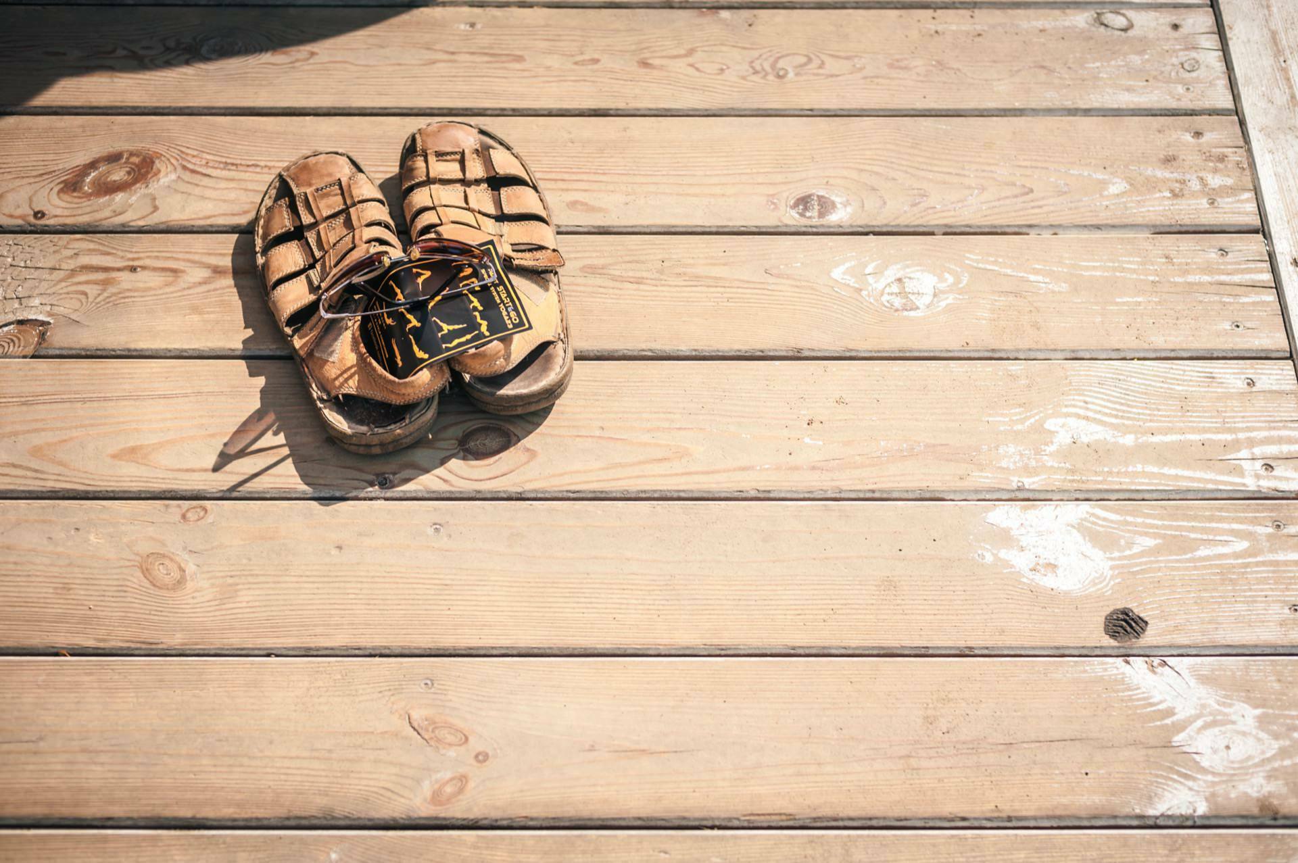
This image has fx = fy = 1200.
Q1. Does the width of the sandal with velcro strap at <296, 279> exceed 0.056 metres?
A1. yes

Q2. How distant is the sunglasses at <431, 284> from the pair of leather sandals at <416, 291>? [metres]
A2. 0.014 metres

Q3. Measure the sunglasses for me, longest side. [metres]
A3. 0.145 metres

